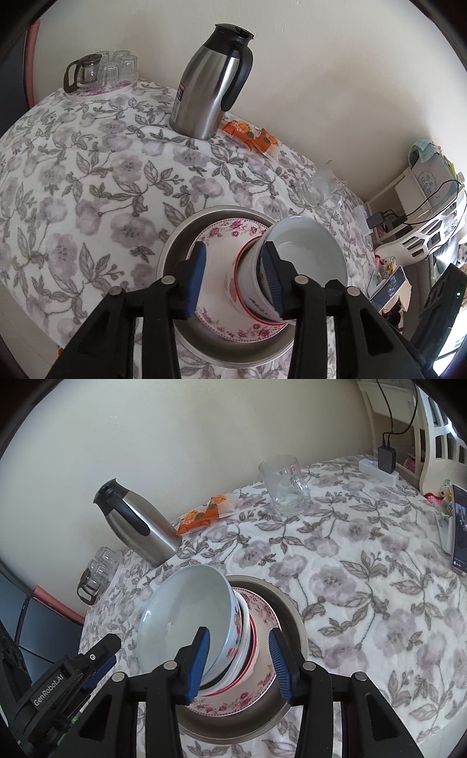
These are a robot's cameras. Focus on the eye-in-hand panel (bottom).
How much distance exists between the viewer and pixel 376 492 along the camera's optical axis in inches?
10.98

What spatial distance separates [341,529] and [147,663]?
1.166ft

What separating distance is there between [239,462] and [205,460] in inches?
4.19

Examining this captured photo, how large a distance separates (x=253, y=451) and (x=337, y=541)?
0.386 meters

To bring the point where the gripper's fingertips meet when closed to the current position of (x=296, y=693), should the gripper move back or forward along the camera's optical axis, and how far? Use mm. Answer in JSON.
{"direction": "back", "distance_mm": 67}

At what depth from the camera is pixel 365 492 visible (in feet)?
0.967

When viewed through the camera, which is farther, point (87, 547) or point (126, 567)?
point (87, 547)

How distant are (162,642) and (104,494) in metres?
0.371

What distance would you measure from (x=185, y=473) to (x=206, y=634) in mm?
550

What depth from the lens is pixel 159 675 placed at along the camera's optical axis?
2.63 inches

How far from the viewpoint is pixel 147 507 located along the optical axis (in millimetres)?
378

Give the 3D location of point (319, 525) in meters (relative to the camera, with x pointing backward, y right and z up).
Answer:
(-0.303, 0.157, 0.113)

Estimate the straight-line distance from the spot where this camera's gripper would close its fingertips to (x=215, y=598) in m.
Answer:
0.042

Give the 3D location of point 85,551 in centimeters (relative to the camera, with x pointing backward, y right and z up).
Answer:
(-65.5, -75.7, 16.8)

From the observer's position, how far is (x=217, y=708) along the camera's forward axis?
181 mm

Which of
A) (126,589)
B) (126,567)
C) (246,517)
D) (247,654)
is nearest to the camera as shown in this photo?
(247,654)

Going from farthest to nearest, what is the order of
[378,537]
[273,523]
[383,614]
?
[273,523] → [378,537] → [383,614]

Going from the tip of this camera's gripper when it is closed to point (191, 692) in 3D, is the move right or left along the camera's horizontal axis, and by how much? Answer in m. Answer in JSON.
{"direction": "left", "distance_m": 0.021}

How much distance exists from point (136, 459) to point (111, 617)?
1.702 ft

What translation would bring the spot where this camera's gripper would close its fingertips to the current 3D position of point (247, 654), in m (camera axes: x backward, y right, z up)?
(-0.022, 0.008, -0.026)

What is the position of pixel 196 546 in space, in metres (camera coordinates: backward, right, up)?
(-0.418, -0.096, 0.091)

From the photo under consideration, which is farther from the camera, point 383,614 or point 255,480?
point 255,480

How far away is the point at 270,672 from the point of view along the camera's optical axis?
0.184 meters

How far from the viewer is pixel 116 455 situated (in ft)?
1.195

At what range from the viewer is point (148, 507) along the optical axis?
384 millimetres

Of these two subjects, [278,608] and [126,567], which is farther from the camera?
[126,567]

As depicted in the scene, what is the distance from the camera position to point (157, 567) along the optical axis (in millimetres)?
458
